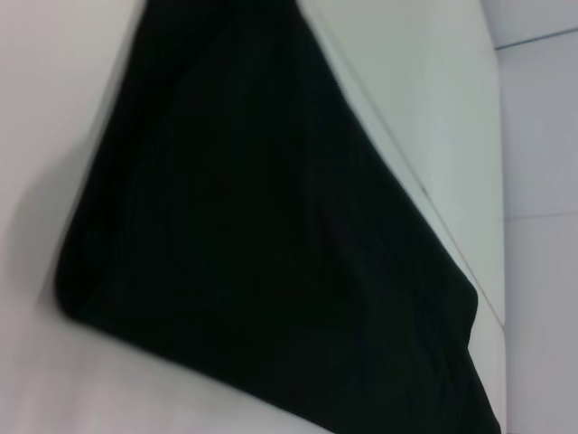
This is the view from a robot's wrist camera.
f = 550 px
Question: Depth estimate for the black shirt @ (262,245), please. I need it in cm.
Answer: Around 27.5cm.

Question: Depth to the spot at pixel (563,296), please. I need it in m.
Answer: Around 0.881m.

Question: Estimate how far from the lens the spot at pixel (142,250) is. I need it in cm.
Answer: Around 20.6cm.

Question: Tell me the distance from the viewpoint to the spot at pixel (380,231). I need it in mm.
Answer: Around 426mm.

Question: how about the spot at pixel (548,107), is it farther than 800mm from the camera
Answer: Yep.

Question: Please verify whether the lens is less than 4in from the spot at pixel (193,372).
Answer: Nope.

